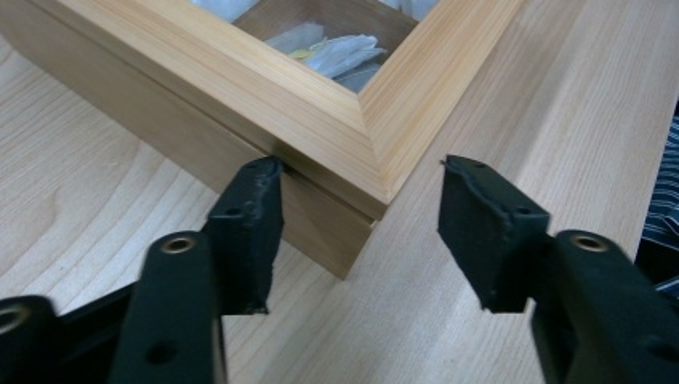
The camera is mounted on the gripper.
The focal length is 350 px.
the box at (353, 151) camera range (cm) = 8.9
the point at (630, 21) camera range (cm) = 26.7
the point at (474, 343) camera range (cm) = 15.7
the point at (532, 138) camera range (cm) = 21.0
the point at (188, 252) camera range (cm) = 6.9
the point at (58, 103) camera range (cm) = 18.8
